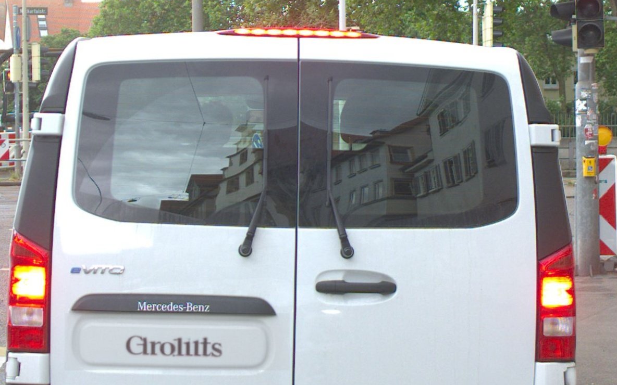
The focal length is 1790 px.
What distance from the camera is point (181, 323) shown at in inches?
213

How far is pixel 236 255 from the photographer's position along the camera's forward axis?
543cm

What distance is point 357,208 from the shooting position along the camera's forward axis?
5482 millimetres

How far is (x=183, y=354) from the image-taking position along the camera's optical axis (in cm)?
543

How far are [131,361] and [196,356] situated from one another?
0.20 meters

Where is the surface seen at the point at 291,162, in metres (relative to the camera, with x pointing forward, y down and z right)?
(5.43, -0.09, -0.05)

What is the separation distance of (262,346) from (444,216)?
683mm

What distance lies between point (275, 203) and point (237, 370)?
0.52 meters

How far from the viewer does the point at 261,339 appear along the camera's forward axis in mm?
5433

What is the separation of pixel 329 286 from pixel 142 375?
0.62 meters

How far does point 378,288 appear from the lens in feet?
18.0

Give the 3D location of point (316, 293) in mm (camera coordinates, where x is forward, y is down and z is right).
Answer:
(5408, 303, 23)

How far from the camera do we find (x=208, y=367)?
5429 millimetres

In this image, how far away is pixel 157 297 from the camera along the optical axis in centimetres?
545

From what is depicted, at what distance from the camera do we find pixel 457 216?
547 cm

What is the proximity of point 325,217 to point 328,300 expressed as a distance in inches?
11.6

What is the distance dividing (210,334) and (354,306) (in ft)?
1.48

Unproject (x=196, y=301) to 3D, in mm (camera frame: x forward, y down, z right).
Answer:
(5451, 331, -342)
